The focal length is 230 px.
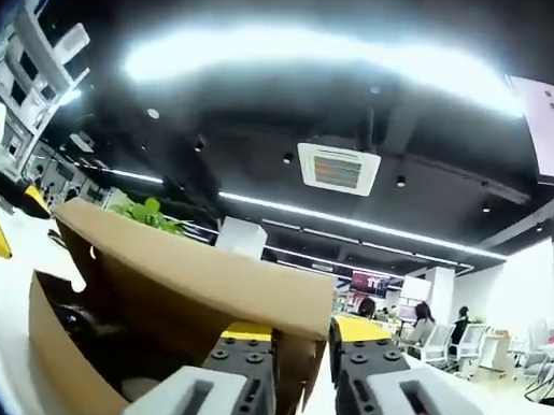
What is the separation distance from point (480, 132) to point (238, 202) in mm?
4432

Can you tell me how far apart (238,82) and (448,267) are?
6.421 m

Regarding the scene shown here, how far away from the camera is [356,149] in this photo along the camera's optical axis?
2404 mm

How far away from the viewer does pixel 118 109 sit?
2.832 m

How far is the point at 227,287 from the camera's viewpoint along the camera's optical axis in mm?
98

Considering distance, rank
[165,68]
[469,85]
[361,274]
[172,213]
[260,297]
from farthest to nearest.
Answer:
[172,213] → [361,274] → [165,68] → [469,85] → [260,297]

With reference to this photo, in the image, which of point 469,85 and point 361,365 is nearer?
point 361,365

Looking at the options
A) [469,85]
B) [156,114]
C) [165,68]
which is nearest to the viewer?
[469,85]

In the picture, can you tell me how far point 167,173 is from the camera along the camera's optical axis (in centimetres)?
440.2

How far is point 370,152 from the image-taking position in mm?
2432

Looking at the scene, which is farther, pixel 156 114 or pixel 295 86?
pixel 156 114

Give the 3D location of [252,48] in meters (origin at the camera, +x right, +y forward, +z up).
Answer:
(-0.267, 1.730, 1.488)

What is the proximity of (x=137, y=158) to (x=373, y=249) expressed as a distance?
230.39 inches

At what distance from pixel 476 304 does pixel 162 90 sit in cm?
743.1

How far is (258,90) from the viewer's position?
7.133 ft

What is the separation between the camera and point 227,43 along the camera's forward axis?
1710mm

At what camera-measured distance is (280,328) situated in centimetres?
8.6

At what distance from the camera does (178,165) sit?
3.999 m

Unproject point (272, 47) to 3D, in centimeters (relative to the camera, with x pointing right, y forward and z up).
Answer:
(-7.4, 168.2, 145.5)

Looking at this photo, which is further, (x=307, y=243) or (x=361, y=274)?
(x=307, y=243)

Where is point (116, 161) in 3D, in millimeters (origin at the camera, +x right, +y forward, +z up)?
(-4034, 4519, 1165)

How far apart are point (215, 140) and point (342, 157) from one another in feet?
5.936

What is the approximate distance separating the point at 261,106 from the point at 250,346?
2587 millimetres
